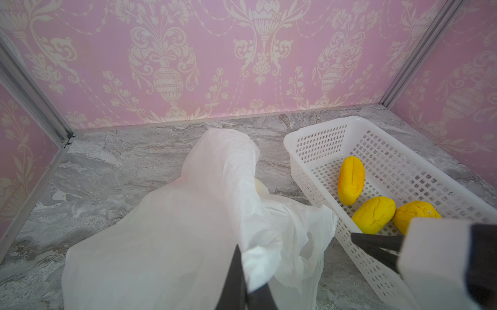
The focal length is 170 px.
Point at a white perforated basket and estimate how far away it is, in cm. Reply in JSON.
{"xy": [402, 178], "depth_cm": 39.8}
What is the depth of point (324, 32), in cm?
52.2
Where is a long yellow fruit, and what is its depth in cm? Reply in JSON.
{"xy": [351, 179], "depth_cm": 39.3}
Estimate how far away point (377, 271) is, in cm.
26.6
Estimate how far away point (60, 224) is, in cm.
33.5
